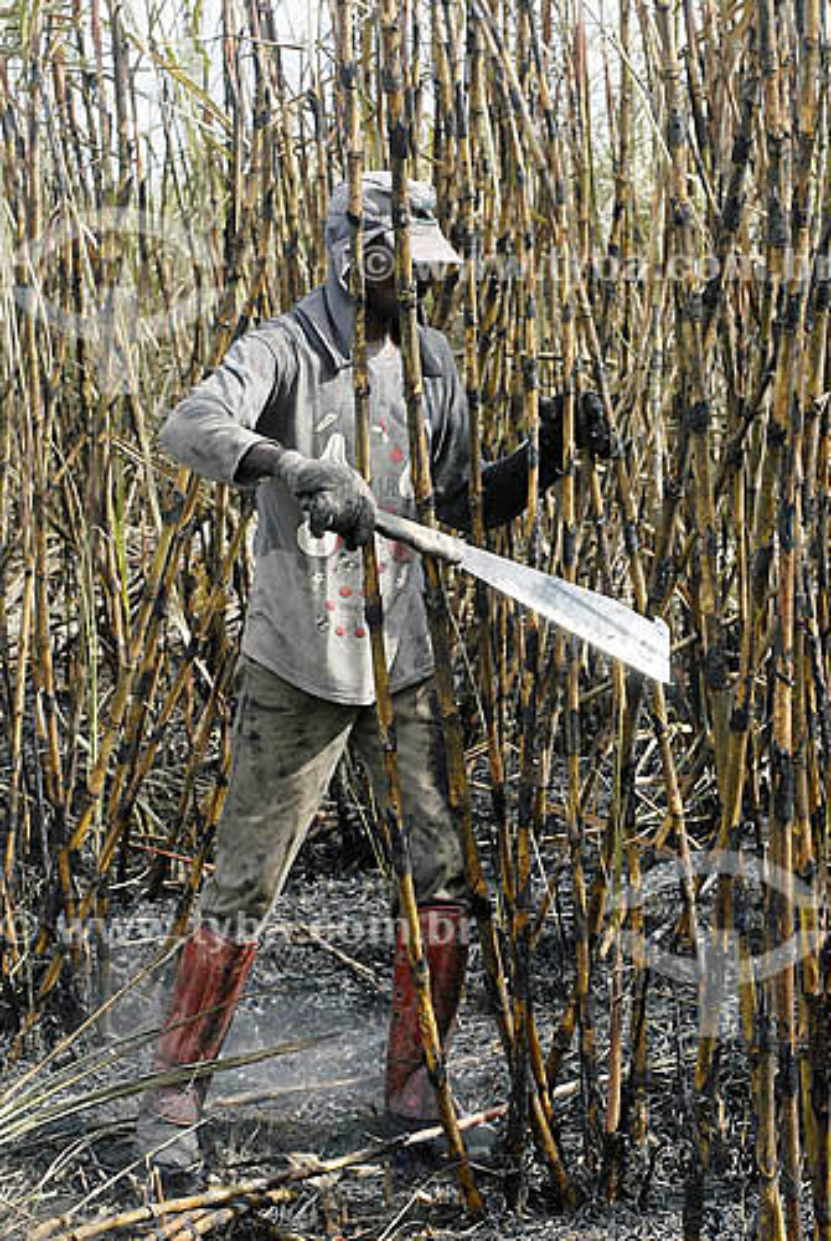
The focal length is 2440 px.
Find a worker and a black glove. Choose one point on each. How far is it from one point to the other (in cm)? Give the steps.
Worker: pixel (331, 641), depth ≈ 426.0 cm
Black glove: pixel (316, 490), depth ≈ 367.2 cm
Gap across the image ≈ 23.3 cm
Depth gap = 426.0 - 367.2 = 58.8 cm
Distance = √(gap across the image² + depth gap²) = √(23.3² + 58.8²) = 63.2 cm
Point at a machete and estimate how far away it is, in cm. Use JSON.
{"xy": [549, 596], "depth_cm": 364.6}
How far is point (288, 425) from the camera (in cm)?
425.2
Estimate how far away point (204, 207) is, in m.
5.507
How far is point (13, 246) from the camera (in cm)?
473.4
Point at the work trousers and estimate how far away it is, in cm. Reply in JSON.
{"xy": [298, 785], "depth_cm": 439.2}
